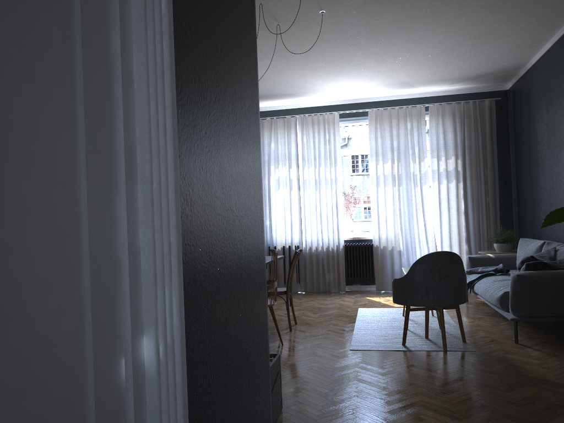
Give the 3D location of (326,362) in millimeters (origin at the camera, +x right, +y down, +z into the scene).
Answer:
(345, 1103, 3758)

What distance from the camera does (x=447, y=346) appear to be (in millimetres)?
4081

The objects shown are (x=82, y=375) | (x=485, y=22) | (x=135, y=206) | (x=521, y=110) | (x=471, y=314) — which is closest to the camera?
(x=82, y=375)

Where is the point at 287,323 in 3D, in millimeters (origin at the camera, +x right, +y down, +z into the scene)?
(57, 1135, 5342)

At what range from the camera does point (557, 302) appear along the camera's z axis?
13.0 feet

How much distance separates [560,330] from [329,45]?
12.0ft

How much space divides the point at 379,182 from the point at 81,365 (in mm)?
6808

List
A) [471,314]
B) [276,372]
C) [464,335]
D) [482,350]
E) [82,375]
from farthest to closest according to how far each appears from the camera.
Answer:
[471,314] → [464,335] → [482,350] → [276,372] → [82,375]

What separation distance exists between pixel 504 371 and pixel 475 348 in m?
0.61

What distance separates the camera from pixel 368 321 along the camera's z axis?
521 cm

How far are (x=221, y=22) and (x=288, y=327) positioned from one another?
3856 millimetres

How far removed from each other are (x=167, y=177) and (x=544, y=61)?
19.4 feet

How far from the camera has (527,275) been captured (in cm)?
402

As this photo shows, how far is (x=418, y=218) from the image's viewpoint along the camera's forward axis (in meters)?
7.25

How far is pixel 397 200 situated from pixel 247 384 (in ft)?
19.4

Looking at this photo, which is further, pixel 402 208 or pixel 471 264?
pixel 402 208

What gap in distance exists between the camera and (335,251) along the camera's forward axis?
7.51m

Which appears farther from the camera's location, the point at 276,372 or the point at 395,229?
the point at 395,229

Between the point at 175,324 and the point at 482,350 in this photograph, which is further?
the point at 482,350

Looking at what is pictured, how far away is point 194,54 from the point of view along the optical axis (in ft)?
4.74

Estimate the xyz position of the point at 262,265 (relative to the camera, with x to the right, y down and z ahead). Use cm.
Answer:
(-9, 21, 219)

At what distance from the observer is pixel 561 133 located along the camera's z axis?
527 centimetres

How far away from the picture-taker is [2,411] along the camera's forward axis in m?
0.70
